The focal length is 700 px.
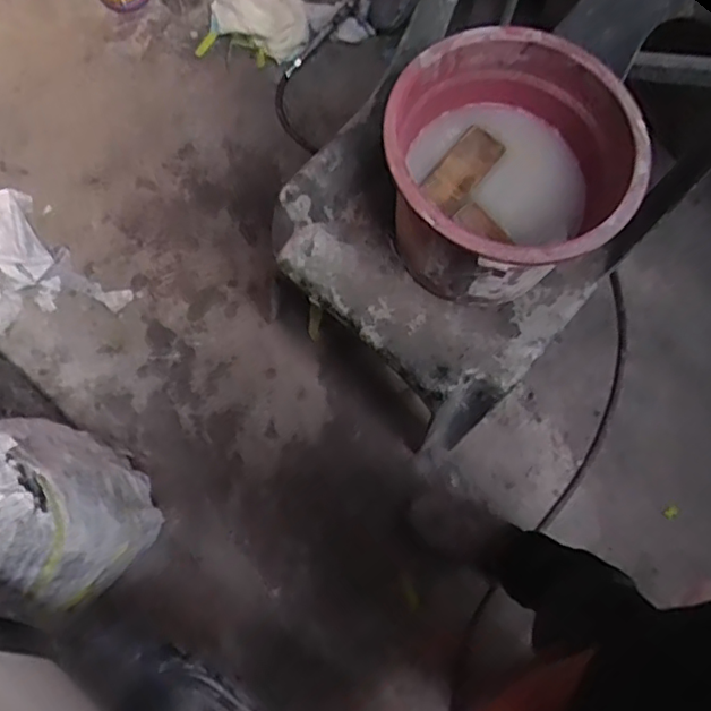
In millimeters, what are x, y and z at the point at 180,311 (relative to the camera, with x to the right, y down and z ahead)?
(-341, -85, 1354)

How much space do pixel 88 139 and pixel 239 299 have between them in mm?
457

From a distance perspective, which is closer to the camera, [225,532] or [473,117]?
[473,117]

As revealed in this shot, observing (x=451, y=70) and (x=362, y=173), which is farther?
(x=362, y=173)

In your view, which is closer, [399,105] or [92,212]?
[399,105]

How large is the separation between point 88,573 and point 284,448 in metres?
0.474

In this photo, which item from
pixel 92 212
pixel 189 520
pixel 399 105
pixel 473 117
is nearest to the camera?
pixel 399 105

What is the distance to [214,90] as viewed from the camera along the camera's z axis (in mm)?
1447

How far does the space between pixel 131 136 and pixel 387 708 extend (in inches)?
47.31

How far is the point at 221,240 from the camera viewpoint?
1.389 metres

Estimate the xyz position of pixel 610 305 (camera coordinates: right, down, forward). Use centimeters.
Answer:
(53.7, -10.6, 146.3)

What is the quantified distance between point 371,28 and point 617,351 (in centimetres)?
83.4

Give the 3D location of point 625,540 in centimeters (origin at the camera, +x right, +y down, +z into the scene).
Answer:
(53.5, 36.7, 137.8)

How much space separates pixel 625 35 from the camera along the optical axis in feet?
2.697

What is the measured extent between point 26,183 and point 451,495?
102.8 centimetres

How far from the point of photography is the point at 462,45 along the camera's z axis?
2.519 feet

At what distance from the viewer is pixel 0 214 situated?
1.294m

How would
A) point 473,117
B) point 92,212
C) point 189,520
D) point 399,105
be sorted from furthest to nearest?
point 92,212, point 189,520, point 473,117, point 399,105

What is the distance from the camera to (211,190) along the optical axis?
4.588ft

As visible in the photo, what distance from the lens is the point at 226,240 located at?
4.559ft

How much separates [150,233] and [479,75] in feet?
2.624

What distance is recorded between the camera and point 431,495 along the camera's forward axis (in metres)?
1.247

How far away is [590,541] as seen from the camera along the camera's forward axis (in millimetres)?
1384
